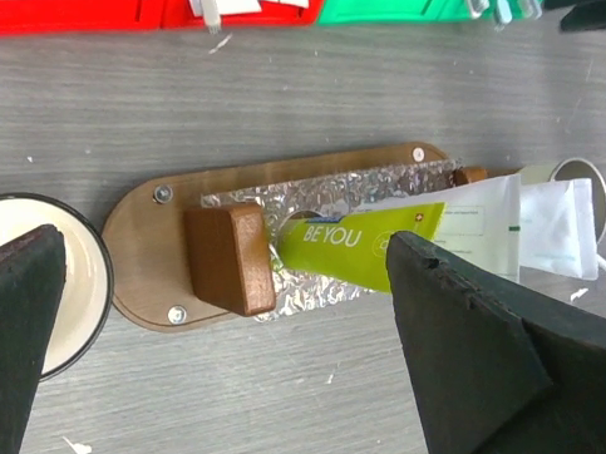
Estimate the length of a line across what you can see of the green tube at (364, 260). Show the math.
True size ~ 3.9 cm
Edges: (359, 212), (368, 288)
Size in the image = sqrt((368 - 359)**2 + (288 - 212)**2) = 77 px
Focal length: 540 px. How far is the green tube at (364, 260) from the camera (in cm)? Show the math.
Distance from the camera = focal length * true size / size in the image = 540 * 3.9 / 77 = 27.4 cm
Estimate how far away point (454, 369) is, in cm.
10.2
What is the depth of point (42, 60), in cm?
35.3
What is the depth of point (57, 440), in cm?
34.0
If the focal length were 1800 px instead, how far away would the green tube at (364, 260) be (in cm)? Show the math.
Distance from the camera = focal length * true size / size in the image = 1800 * 3.9 / 77 = 91.2 cm
